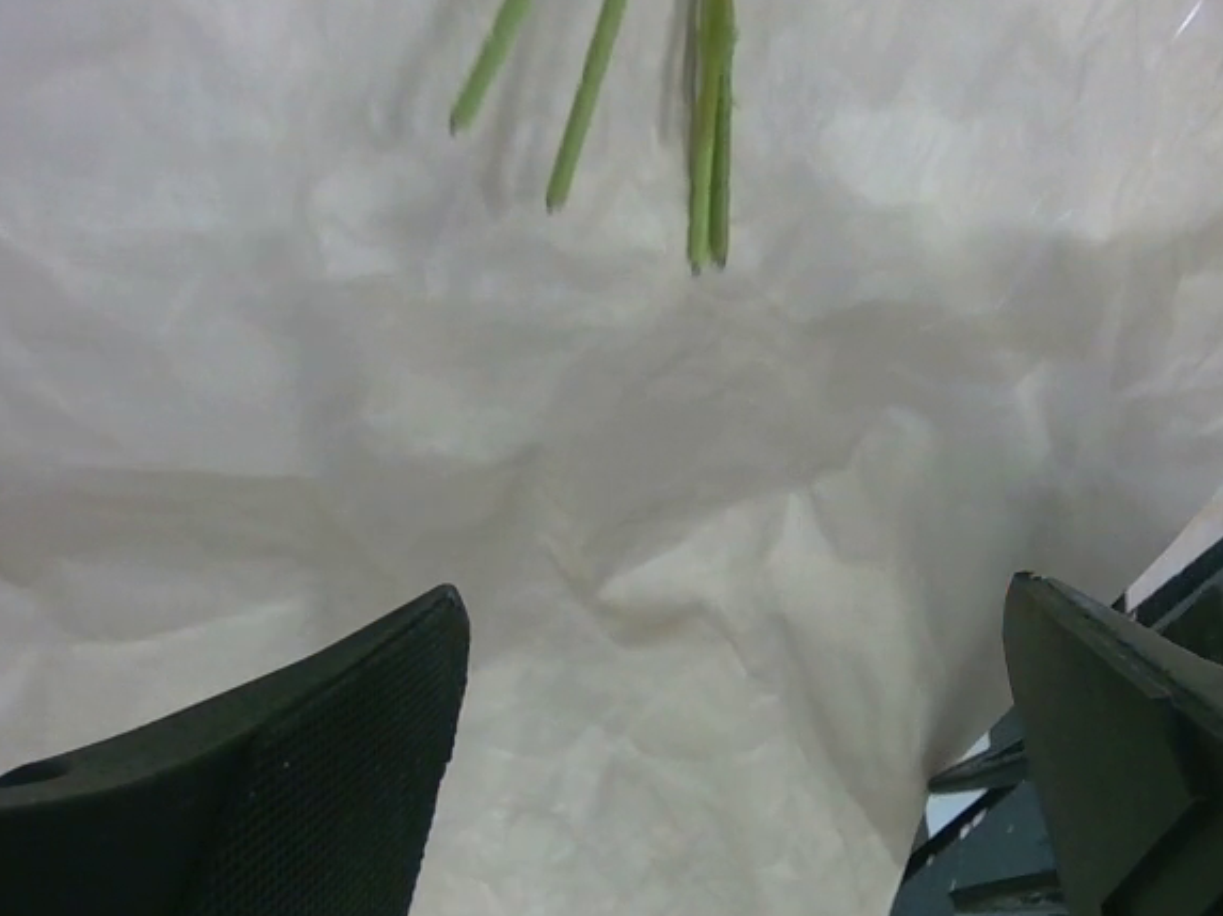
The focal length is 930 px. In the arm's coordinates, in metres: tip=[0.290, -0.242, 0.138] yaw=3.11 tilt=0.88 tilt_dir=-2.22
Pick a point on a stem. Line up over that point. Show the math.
Stem: pixel (609, 22)
Where the gripper would land: (506, 492)
Gap right in the image ≈ 0.035 m
Gap up in the image ≈ 0.119 m
Image right, in the arm's axes = (cos(yaw), sin(yaw)) = (cos(3.11), sin(3.11)) = (-1.000, 0.032)
Image up, in the arm's axes = (-sin(yaw), cos(yaw)) = (-0.032, -1.000)
Move = gap right * image right + gap up * image up = 0.035 * (-1.000, 0.032) + 0.119 * (-0.032, -1.000) = (-0.039, -0.118) m
Goal = tip + move = (0.290, -0.242) + (-0.039, -0.118) = (0.251, -0.360) m
Length of the move = sqrt((-0.039)^2 + (-0.118)^2) = 0.124 m
Lined up to begin with (within 0.02 m)? 0.124 >= 0.02, so no
